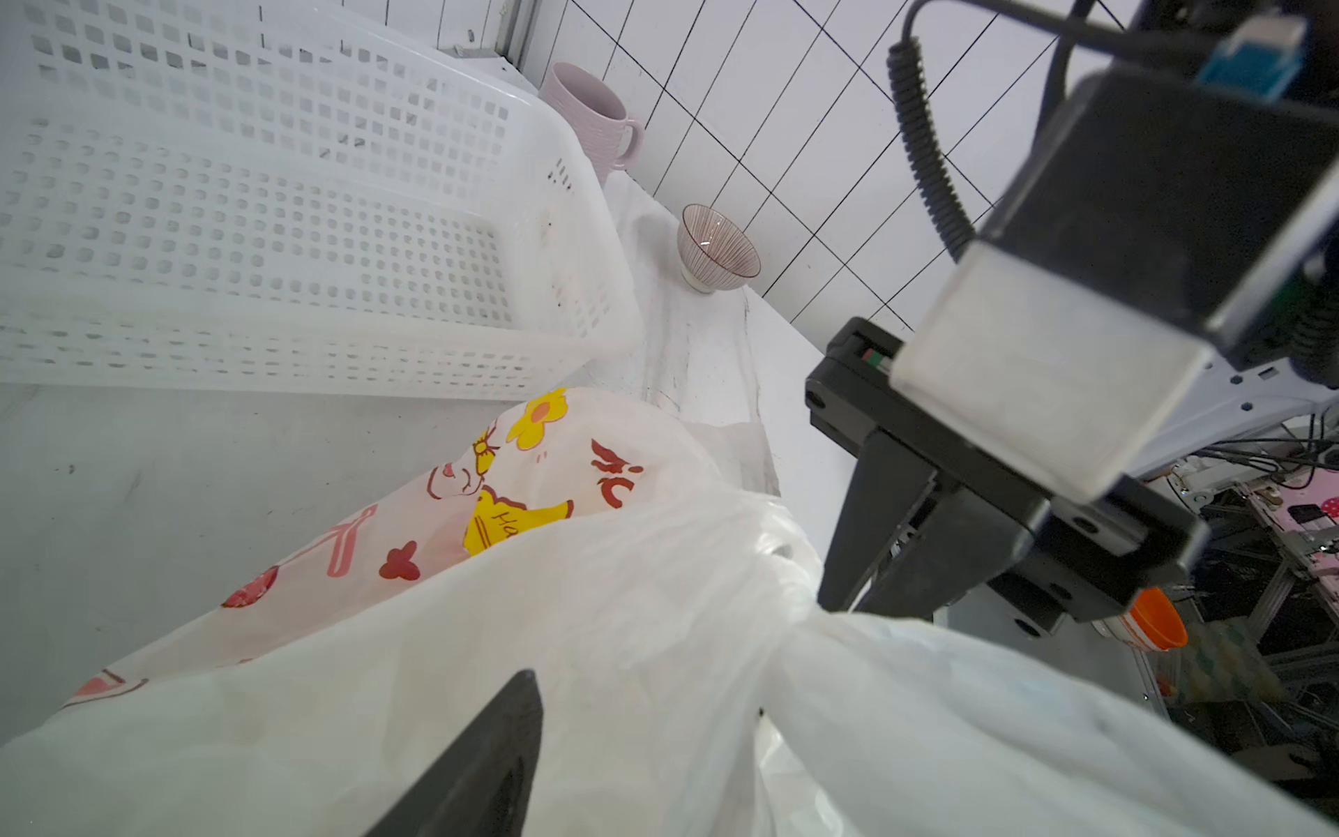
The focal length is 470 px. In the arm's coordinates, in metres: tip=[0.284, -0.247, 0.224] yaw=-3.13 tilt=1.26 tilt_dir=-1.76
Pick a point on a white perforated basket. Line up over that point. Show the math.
White perforated basket: pixel (295, 210)
Where the gripper would land: (470, 792)
Offset right in the image: about -0.214 m
Offset up in the image: about 0.304 m
Image right, in the arm's axes = (cos(yaw), sin(yaw)) = (cos(-3.13), sin(-3.13)) = (-1.000, -0.012)
Image up, in the arm's axes = (-sin(yaw), cos(yaw)) = (0.012, -1.000)
Move = offset right * image right + offset up * image up = -0.214 * (-1.000, -0.012) + 0.304 * (0.012, -1.000) = (0.218, -0.301) m
New position = tip + move = (0.284, -0.247) + (0.218, -0.301) = (0.502, -0.548) m
Length of the move = sqrt(0.218^2 + (-0.301)^2) = 0.372 m
Lined up before moving (within 0.02 m)? 0.372 >= 0.02, so no
